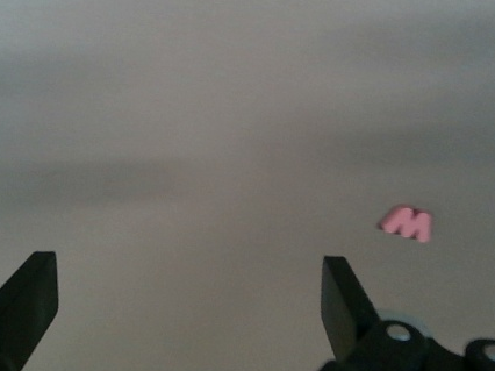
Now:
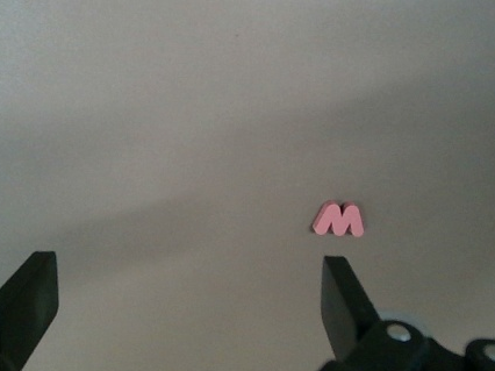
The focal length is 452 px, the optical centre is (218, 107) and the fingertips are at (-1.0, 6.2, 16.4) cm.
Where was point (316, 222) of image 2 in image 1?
[385, 222]
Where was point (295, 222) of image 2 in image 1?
[361, 218]
